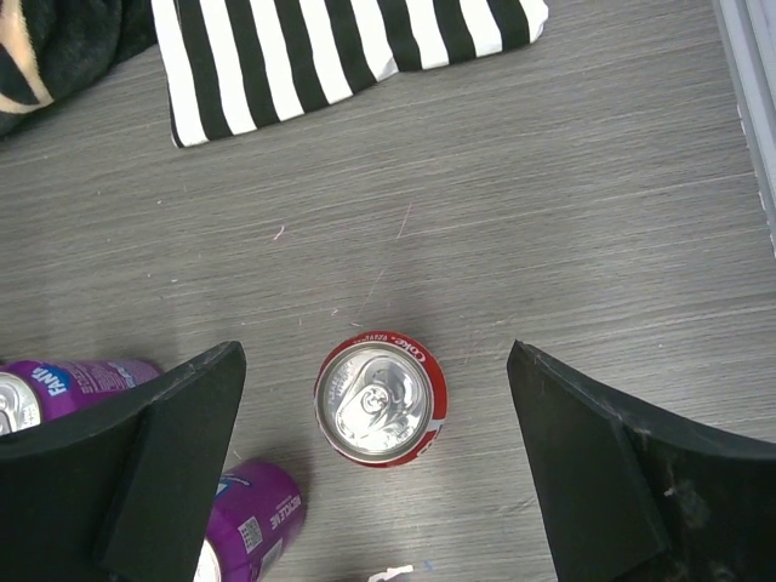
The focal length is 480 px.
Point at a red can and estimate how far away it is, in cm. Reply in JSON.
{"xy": [381, 387], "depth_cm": 21.3}
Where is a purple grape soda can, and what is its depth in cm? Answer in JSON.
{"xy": [257, 515], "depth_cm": 25.4}
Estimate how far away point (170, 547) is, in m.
0.100
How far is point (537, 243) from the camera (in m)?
0.325
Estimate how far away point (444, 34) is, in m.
0.341
